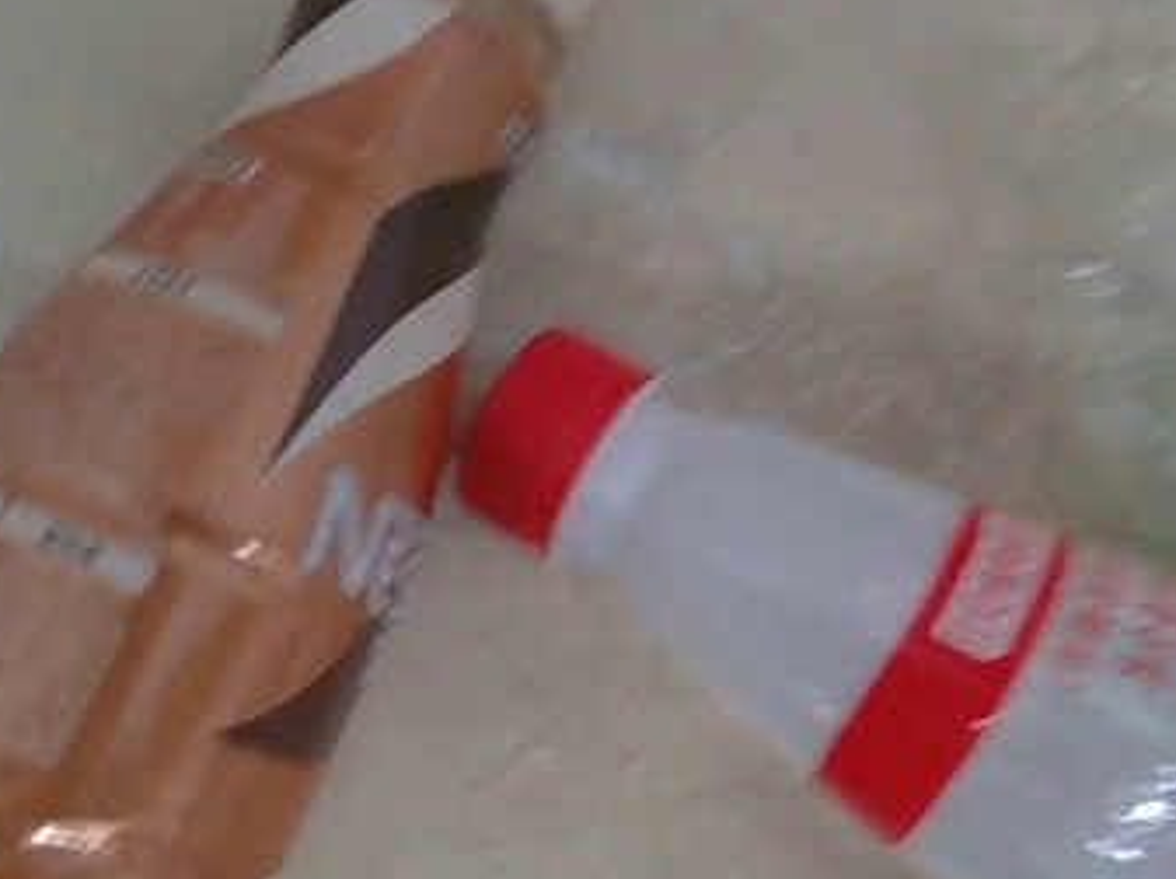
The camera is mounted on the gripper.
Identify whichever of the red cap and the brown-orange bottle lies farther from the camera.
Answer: The red cap is the more distant one.
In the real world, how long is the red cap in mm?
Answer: About 28 mm.
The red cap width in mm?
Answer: Roughly 16 mm.
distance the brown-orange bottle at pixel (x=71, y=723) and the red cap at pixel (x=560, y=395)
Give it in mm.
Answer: roughly 73 mm
